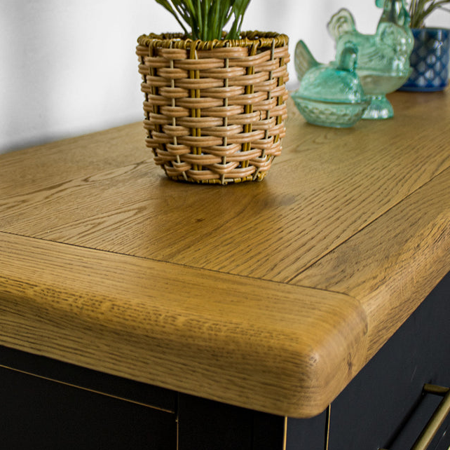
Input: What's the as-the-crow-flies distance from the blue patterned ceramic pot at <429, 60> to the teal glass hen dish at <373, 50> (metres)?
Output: Roughly 0.27 m.
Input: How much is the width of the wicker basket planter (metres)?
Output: Roughly 0.15 m.
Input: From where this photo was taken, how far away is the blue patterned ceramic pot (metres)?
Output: Roughly 1.71 m.
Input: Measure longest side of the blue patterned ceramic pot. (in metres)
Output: Roughly 0.11 m.
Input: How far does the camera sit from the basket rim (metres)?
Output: Roughly 0.98 m.
